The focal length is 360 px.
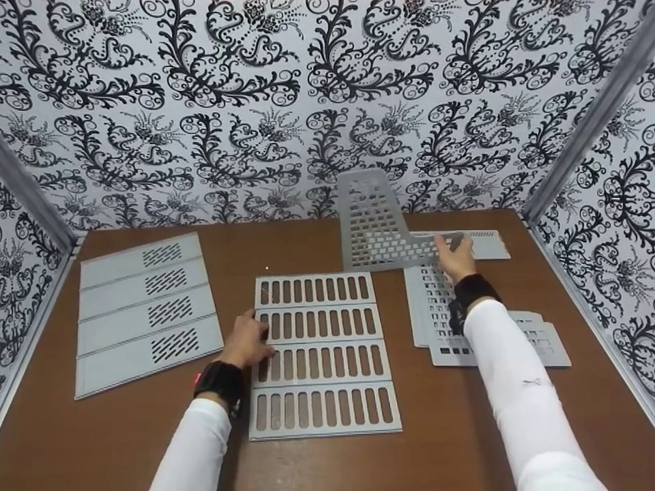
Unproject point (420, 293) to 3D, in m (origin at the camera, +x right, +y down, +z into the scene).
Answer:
(0.196, 0.101, 0.771)

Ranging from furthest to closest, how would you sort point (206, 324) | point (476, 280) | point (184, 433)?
point (206, 324) → point (476, 280) → point (184, 433)

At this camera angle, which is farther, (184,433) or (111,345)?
(111,345)

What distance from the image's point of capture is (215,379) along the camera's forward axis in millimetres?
512

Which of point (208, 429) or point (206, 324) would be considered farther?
point (206, 324)

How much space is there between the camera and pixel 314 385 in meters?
0.641

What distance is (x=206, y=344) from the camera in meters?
0.684

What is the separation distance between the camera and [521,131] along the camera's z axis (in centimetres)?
78.1

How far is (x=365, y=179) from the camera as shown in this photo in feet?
2.072

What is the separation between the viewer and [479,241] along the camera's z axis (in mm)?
866

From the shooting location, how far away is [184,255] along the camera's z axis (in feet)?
2.695

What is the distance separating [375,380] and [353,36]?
1.913 ft

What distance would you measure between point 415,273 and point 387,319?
0.445 ft

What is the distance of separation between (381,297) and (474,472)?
1.095ft

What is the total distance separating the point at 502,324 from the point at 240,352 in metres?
0.391

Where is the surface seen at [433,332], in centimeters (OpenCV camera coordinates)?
(20.5, 17.0, 71.1)

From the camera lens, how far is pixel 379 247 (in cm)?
75.7

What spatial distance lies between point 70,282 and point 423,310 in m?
0.772

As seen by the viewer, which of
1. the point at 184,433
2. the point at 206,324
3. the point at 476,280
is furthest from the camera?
the point at 206,324

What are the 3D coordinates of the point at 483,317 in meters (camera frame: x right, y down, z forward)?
(0.231, 0.107, 0.547)

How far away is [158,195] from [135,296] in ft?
0.769

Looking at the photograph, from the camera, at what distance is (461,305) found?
618 millimetres

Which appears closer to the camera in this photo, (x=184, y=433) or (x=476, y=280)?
(x=184, y=433)
